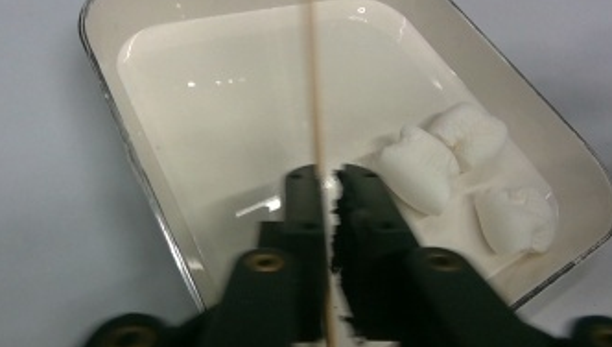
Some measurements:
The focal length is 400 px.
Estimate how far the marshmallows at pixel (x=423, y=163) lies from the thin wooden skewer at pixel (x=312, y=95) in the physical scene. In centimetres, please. It's about 5.1 cm.
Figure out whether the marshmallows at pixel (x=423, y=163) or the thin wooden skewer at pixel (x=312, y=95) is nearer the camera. Closer: the marshmallows
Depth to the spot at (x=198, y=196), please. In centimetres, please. I'd estimate 11.8 cm.
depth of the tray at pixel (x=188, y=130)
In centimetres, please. About 12.9 cm.
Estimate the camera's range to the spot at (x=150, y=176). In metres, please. Close to 0.111 m.
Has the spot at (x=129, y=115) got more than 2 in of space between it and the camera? yep
